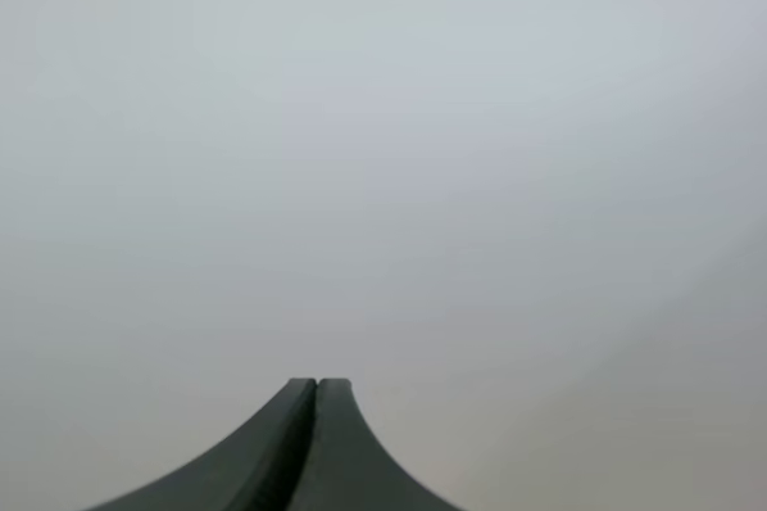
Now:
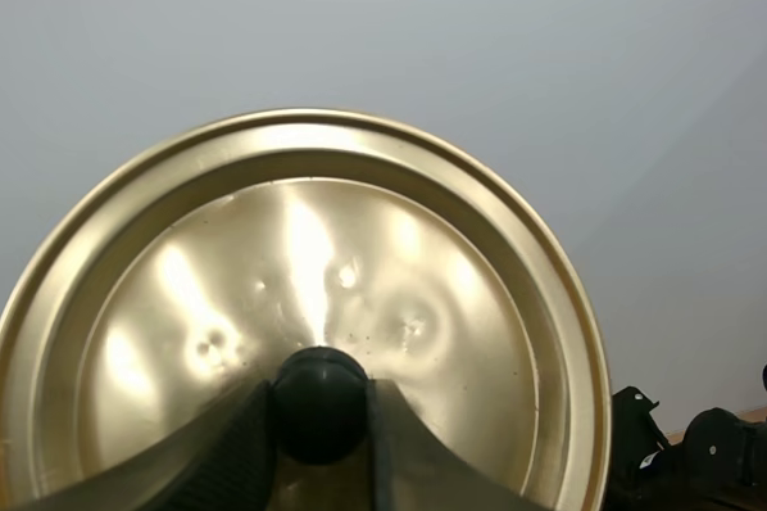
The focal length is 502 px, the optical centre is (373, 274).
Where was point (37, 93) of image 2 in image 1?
[229, 84]
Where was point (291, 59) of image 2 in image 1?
[422, 82]
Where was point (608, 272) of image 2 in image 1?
[714, 330]
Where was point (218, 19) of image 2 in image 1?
[372, 47]
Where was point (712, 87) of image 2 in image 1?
out of view
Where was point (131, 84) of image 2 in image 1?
[297, 86]
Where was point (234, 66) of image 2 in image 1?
[376, 82]
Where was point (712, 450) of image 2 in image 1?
out of view
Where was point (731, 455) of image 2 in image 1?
out of view
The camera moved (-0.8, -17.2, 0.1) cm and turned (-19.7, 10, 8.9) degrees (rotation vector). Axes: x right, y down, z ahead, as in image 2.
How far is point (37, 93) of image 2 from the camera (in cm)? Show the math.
In image 1: (229, 84)
Lens distortion: small
Corrected for the turn = (229, 84) rotated by (19.7, -10, -8.9) degrees = (26, -139)
Shift in y = -139 - 93 = -232 px
Pixels from centre = -139 - 274 = -413 px
Depth = (focal length × move down - pixels from centre × move ahead) / shift = (502 × (-17.2) - (-413) × 0.1) / (-232) = (-8634.4 - (-41.3)) / (-232) = -8593.1 / (-232) = 37.0 cm
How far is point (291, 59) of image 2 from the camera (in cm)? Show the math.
In image 1: (422, 82)
Lens distortion: small
Corrected for the turn = (422, 82) rotated by (19.7, -10, -8.9) degrees = (281, -157)
Shift in y = -157 - 59 = -216 px
Pixels from centre = -157 - 274 = -431 px
Depth = (focal length × move down - pixels from centre × move ahead) / shift = (502 × (-17.2) - (-431) × 0.1) / (-216) = (-8634.4 - (-43.1)) / (-216) = -8591.3 / (-216) = 39.8 cm
